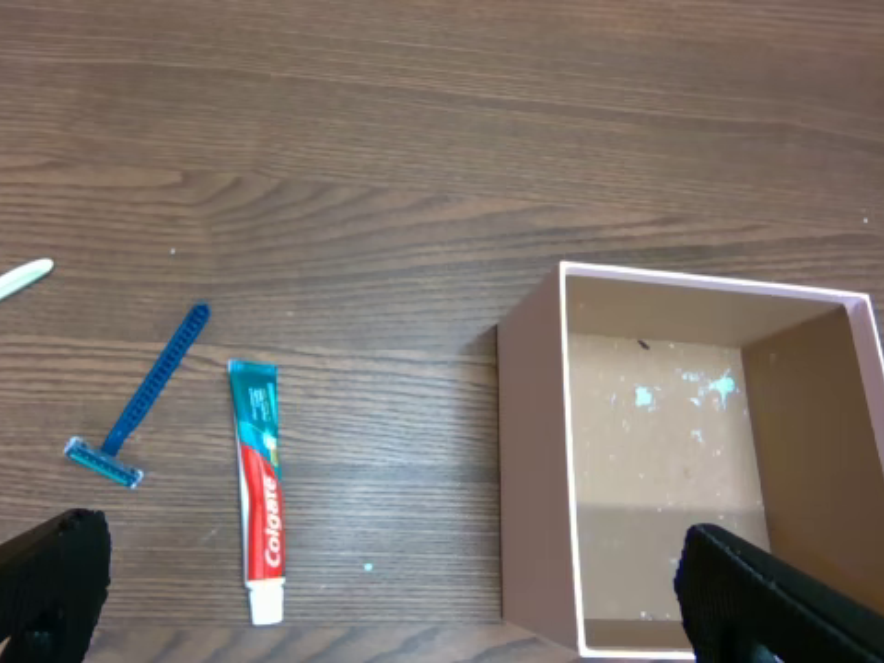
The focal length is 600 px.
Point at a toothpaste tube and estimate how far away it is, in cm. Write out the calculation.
Position in the image: (251, 376)
Edges: (251, 364), (267, 623)
Size in pixels = √((267 - 251)² + (623 - 364)²) = 259 px
Real size ≈ 14.3 cm
Distance from the camera = focal length × real size / size in pixels = 600 × 14.3 / 259 = 33.1 cm
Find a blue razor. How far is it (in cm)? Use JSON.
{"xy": [91, 457], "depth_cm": 33.4}
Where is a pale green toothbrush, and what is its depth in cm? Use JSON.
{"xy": [26, 275], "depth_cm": 36.3}
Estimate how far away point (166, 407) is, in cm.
35.5
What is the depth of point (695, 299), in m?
0.34
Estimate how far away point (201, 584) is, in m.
0.33
